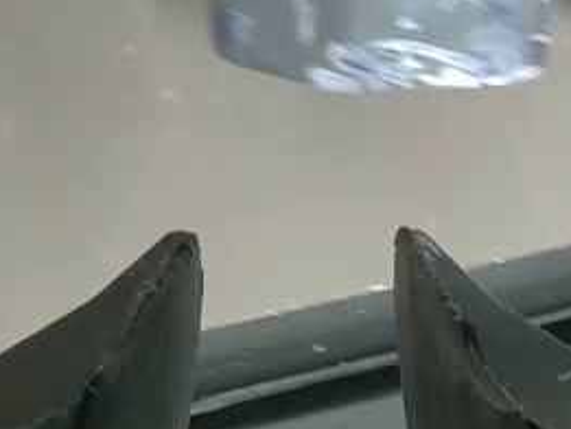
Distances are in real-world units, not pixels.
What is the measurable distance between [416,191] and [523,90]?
1.72 inches

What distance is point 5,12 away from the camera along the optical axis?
21.4 centimetres

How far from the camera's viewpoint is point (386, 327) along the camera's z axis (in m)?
0.284

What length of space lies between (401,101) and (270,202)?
4.8cm

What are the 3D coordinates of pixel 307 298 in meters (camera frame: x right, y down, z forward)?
(0.007, 0.026, 0.270)

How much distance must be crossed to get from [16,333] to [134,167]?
0.208ft

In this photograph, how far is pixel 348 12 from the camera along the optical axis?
172 mm

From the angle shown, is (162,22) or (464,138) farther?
(464,138)

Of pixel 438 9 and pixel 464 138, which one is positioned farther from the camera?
pixel 464 138

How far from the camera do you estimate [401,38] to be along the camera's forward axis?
17.5 cm

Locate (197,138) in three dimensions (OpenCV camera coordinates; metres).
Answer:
(-0.024, -0.021, 0.239)

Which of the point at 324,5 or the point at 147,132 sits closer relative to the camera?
the point at 324,5

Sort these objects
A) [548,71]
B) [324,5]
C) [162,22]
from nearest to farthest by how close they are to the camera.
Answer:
[324,5] → [162,22] → [548,71]

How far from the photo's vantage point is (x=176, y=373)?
122mm

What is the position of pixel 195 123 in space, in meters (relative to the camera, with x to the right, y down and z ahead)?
(-0.025, -0.025, 0.237)

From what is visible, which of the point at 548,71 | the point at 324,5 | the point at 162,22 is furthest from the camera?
the point at 548,71

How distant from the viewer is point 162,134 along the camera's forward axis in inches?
9.32

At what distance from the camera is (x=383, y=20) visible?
0.567 feet

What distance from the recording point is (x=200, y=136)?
0.239 metres

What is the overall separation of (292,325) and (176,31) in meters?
0.102

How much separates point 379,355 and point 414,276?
6.75 inches

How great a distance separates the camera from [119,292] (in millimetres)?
114

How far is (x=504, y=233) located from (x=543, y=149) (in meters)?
0.030
